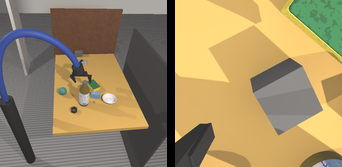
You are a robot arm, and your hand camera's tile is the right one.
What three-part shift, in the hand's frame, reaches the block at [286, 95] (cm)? Travel 0.9cm left, 0.3cm up and 3.5cm forward.
